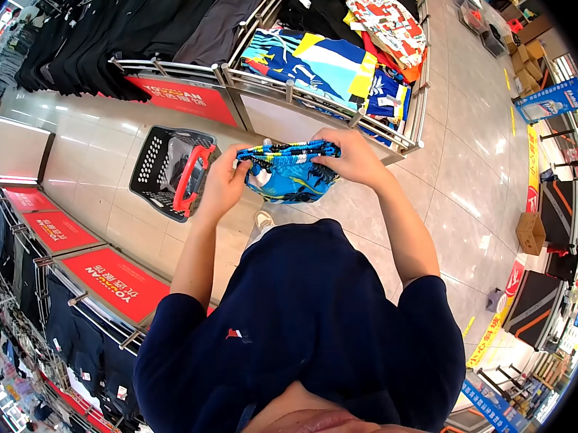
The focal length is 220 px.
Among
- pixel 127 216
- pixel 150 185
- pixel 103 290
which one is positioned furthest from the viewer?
pixel 127 216

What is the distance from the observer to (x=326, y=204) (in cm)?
143.9

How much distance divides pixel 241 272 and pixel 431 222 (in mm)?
1629

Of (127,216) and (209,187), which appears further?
(127,216)

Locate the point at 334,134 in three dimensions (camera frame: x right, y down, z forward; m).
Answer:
(0.072, -0.126, 0.322)

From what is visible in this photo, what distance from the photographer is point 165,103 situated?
107.6cm

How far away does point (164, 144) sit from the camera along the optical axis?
1.08m

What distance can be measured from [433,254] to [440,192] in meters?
1.50

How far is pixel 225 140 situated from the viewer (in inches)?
61.94

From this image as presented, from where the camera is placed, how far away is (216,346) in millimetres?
222

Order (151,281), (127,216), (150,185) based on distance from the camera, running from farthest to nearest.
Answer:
(127,216) > (151,281) > (150,185)

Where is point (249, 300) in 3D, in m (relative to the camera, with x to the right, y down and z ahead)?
(-0.058, 0.127, 0.314)

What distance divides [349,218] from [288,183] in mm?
1085

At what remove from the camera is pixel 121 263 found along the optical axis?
120.2 cm

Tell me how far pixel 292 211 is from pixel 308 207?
0.11 meters

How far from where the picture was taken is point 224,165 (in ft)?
1.12

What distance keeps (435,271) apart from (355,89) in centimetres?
64.6

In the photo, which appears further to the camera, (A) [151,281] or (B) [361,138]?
(A) [151,281]

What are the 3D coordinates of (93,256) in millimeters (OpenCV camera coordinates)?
(-1285, 272, 1031)

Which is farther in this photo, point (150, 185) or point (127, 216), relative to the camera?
point (127, 216)

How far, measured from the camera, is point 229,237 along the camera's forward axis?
1.43m

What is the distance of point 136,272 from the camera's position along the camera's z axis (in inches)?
48.10

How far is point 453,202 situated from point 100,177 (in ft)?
9.74
